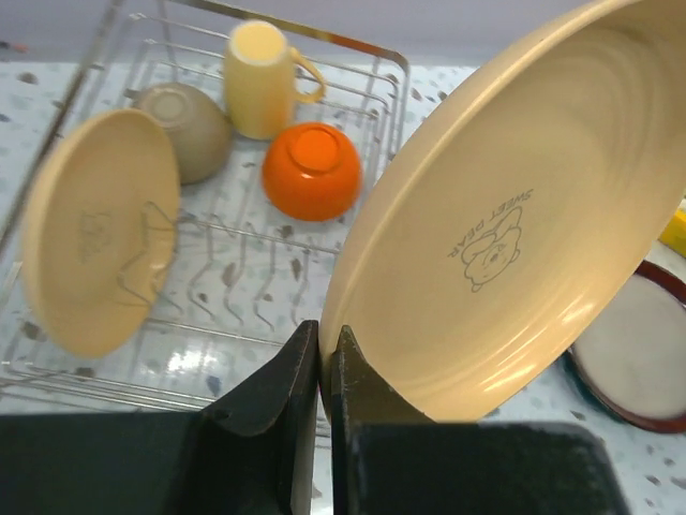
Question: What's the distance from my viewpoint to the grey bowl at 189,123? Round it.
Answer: Approximately 41 cm

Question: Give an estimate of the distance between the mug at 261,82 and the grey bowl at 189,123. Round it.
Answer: Approximately 8 cm

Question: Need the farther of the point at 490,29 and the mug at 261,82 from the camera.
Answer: The point at 490,29

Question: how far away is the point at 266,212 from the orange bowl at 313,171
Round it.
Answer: Approximately 9 cm

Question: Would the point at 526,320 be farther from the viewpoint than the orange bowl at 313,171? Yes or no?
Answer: No

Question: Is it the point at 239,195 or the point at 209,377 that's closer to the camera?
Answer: The point at 209,377

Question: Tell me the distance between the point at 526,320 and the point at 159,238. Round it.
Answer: Approximately 34 cm

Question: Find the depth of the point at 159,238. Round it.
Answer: Approximately 41 cm

